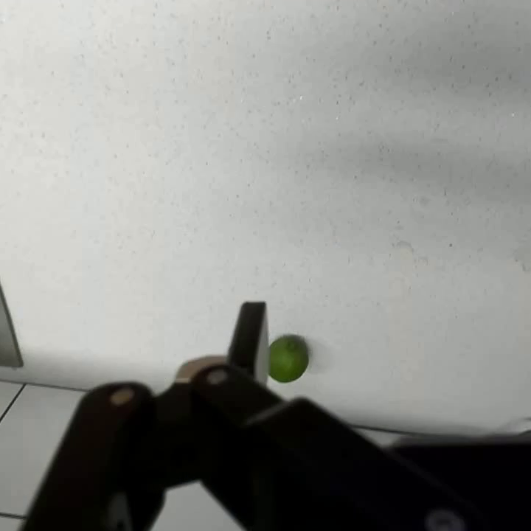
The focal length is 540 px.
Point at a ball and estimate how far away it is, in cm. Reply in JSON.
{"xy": [287, 359], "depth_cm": 72.0}
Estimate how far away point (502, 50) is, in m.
0.502
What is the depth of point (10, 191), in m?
0.642
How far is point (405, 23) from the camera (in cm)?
49.6
